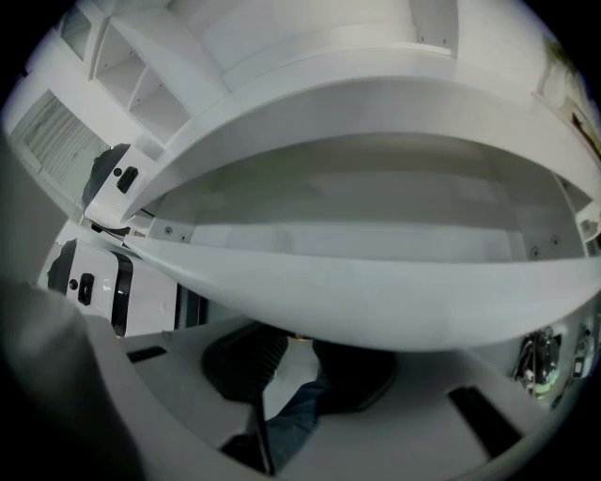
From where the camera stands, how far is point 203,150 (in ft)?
0.158

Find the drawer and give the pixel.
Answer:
(376, 292)

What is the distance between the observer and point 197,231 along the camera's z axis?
22.7 centimetres
